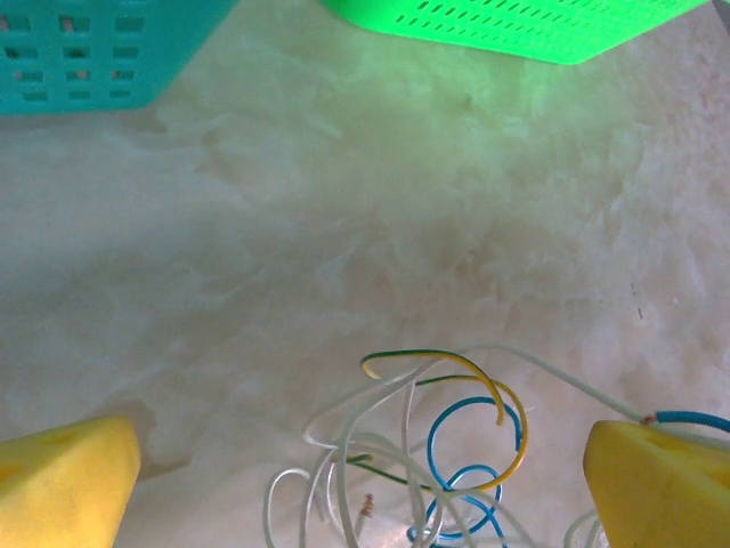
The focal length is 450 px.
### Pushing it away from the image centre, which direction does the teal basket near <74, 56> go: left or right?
Left

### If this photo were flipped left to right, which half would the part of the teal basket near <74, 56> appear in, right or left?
Right

